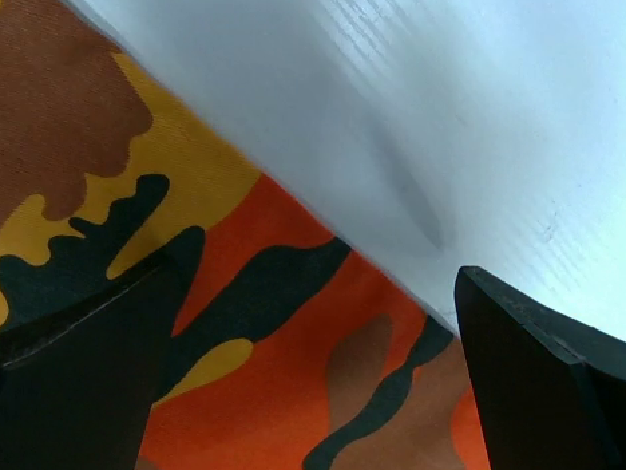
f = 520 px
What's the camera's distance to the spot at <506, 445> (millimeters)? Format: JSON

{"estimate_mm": 108}

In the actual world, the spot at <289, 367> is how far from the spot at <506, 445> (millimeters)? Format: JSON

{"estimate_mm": 79}

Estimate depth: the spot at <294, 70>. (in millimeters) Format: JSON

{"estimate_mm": 128}

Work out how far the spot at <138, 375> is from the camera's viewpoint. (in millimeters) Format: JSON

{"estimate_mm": 126}

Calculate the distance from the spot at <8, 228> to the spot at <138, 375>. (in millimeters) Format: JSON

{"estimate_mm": 56}

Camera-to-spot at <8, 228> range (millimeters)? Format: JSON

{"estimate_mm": 143}

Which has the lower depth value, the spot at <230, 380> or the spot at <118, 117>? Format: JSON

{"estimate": "spot at <118, 117>"}

